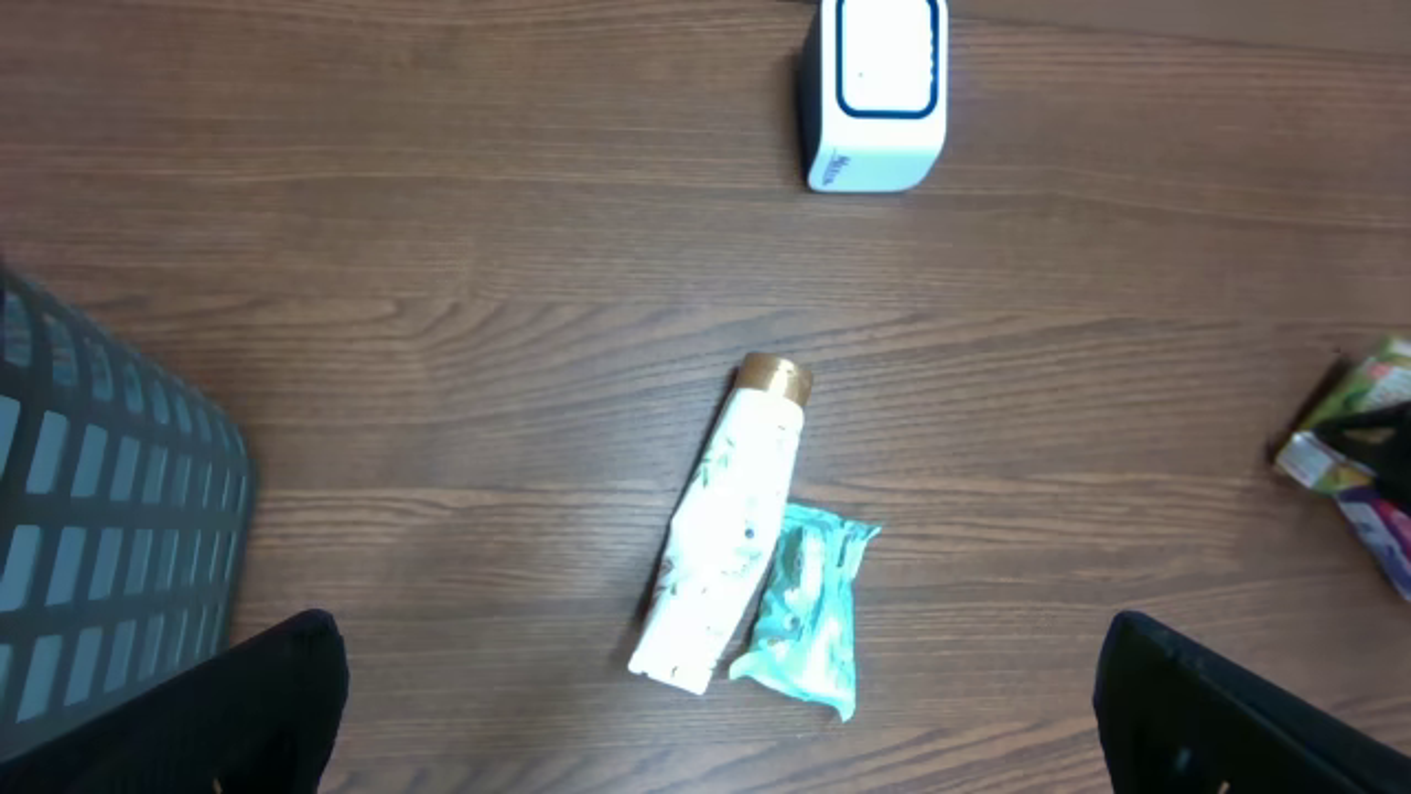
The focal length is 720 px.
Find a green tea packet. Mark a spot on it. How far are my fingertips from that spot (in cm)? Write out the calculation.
Where the fingertips would meet: pixel (703, 652), depth ≈ 9.5 cm
Green tea packet: pixel (796, 660), depth ≈ 42.5 cm
Ahead = object depth - fingertip depth = 42.5 - 9.5 = 33.0 cm
Right of the fingertips ≈ 5.2 cm
Down from the fingertips ≈ 12.2 cm
Straight-line distance = √(ahead² + right² + down²) = √(33.0² + 5.2² + 12.2²) = 35.6 cm
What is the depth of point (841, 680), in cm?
42.9
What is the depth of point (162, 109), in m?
0.468
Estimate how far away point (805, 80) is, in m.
0.519
